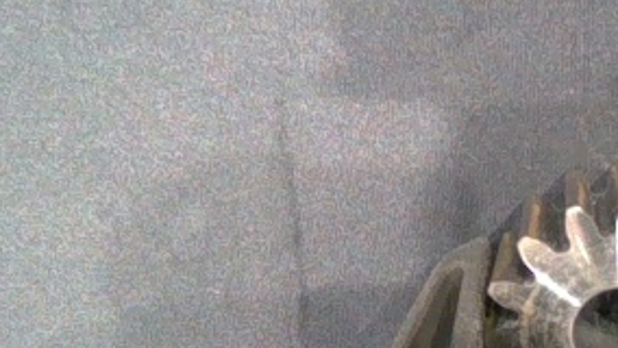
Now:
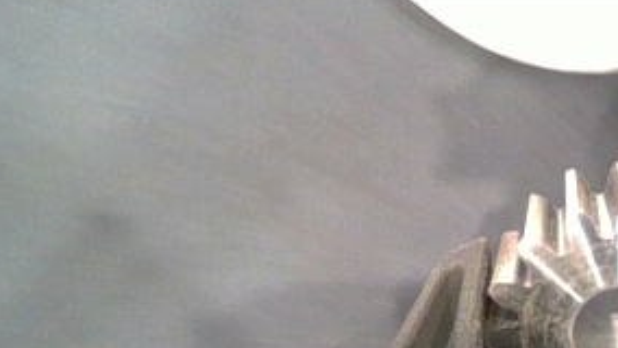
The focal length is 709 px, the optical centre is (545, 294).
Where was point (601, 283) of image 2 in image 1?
moved
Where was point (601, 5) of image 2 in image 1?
out of view
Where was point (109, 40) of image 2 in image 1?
out of view
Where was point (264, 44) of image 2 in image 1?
out of view
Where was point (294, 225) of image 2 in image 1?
out of view
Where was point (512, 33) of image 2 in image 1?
out of view
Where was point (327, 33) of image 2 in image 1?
out of view
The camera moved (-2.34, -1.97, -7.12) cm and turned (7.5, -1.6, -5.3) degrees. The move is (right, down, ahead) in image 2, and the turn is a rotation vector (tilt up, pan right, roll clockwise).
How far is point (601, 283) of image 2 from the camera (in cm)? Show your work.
In image 1: it moved, so can't triangulate
Depth ≈ 10.4 cm
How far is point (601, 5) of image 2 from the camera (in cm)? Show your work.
In image 1: out of view, so can't triangulate
Depth ≈ 16.8 cm
